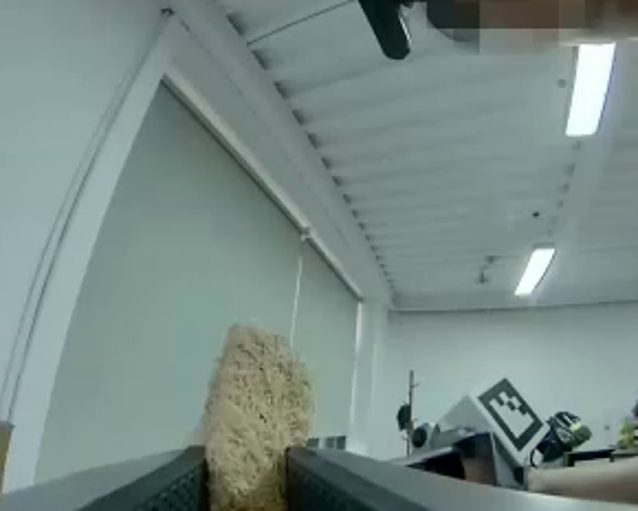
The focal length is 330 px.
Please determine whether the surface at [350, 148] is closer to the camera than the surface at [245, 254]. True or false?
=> false
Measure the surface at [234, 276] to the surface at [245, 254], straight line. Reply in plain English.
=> A string stretched from the surface at [234, 276] to the surface at [245, 254] would measure 0.21 meters.
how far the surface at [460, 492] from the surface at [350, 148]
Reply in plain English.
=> Going straight from the surface at [460, 492] to the surface at [350, 148] covers 2.72 meters.
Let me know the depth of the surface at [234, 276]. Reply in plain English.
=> Measured from the camera, the surface at [234, 276] is 1.96 meters away.
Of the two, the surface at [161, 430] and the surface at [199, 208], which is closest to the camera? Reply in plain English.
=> Looking at the surface at [161, 430] and the surface at [199, 208], the camera sits closer to the surface at [161, 430].
